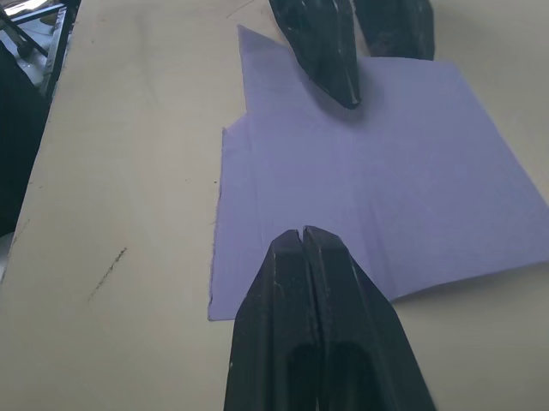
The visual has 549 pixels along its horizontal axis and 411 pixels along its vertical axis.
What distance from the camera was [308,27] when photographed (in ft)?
0.40

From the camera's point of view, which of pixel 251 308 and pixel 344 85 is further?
pixel 344 85

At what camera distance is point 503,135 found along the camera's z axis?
11.6 centimetres

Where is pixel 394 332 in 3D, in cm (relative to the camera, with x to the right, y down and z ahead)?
(2.2, 2.4, 6.2)

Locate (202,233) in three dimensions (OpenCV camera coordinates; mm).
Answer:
(-24, 10, 113)

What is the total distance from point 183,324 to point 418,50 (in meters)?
0.14

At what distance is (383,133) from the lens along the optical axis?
12.1 cm

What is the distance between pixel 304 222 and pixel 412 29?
0.09 meters

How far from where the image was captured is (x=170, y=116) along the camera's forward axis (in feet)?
0.49

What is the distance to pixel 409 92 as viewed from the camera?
0.13 meters

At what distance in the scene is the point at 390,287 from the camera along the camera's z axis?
3.63 inches

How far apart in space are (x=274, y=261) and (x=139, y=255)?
6.0 centimetres

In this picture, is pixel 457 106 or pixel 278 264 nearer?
pixel 278 264

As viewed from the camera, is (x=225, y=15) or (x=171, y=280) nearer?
(x=171, y=280)

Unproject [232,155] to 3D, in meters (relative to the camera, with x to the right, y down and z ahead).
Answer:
(-0.016, -0.019, 0.129)

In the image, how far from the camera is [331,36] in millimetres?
118

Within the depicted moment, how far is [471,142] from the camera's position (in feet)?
0.38

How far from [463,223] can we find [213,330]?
79 millimetres

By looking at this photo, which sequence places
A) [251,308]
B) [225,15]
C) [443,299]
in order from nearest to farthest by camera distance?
[251,308]
[443,299]
[225,15]

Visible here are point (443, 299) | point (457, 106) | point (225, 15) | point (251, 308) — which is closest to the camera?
point (251, 308)

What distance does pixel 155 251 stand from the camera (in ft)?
0.37

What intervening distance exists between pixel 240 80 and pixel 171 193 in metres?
0.06

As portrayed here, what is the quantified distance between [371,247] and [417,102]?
0.06m
